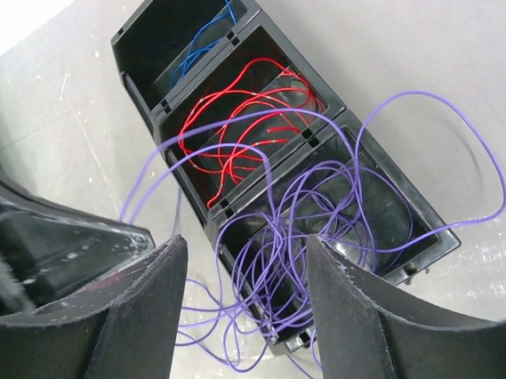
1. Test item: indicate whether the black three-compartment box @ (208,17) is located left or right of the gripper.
Left
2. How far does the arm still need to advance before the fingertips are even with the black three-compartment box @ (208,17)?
Roughly 12.8 in
